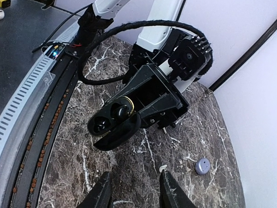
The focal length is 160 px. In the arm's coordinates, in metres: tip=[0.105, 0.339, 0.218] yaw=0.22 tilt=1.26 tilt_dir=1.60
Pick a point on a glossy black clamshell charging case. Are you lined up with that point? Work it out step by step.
Glossy black clamshell charging case: pixel (113, 122)
Going straight down, the gripper lands at: (75, 198)
Offset right in the picture ≈ -0.009 m (measured parallel to the ground, though from here the point appears right of the landing spot)
Offset up in the picture ≈ 0.057 m
Picture right, in the arm's axes = (cos(yaw), sin(yaw)) = (cos(0.22), sin(0.22)) = (0.976, 0.218)
Picture up, in the arm's axes = (-sin(yaw), cos(yaw)) = (-0.218, 0.976)
Move = offset right * picture right + offset up * picture up = -0.009 * (0.976, 0.218) + 0.057 * (-0.218, 0.976) = (-0.021, 0.054) m
New position = tip + move = (0.105, 0.339) + (-0.021, 0.054) = (0.084, 0.393) m
Distance to move = sqrt((-0.021)^2 + 0.054^2) = 0.058 m
Lined up (within 0.02 m)? 0.058 >= 0.02, so no
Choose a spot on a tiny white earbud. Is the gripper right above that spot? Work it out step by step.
Tiny white earbud: pixel (162, 167)
Going straight down, the gripper lands at: (75, 198)
Offset right in the picture ≈ 0.197 m
Offset up in the picture ≈ 0.096 m
Picture right, in the arm's axes = (cos(yaw), sin(yaw)) = (cos(0.22), sin(0.22)) = (0.976, 0.218)
Picture up, in the arm's axes = (-sin(yaw), cos(yaw)) = (-0.218, 0.976)
Move = offset right * picture right + offset up * picture up = 0.197 * (0.976, 0.218) + 0.096 * (-0.218, 0.976) = (0.171, 0.137) m
New position = tip + move = (0.105, 0.339) + (0.171, 0.137) = (0.276, 0.476) m
Distance to move = sqrt(0.171^2 + 0.137^2) = 0.219 m
Lined up (within 0.02 m)? 0.219 >= 0.02, so no
